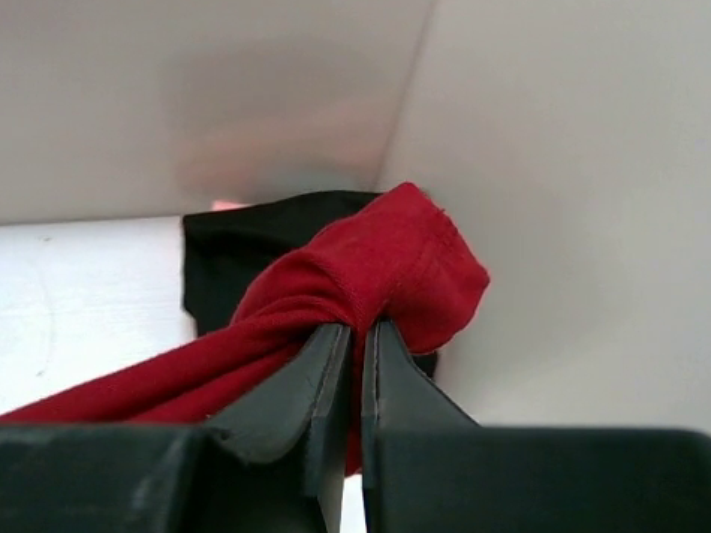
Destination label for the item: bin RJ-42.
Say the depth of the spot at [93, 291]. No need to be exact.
Relative to the camera, the spot at [93, 291] sits at a depth of 620mm.
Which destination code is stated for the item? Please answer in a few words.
Bin RJ-42.
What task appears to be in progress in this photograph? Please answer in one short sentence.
The gripper appears to be picking up or moving a piece of red fabric.
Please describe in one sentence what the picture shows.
A dark gripper pinches a piece of red fabric, with black fabric behind it on a white surface beside pale, smooth walls.
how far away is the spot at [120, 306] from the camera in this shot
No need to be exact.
The spot at [120, 306] appears at a camera distance of 615mm.
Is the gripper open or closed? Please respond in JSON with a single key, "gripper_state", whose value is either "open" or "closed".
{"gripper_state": "closed"}
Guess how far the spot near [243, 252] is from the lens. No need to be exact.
The photo places the spot near [243, 252] at a depth of 574mm.
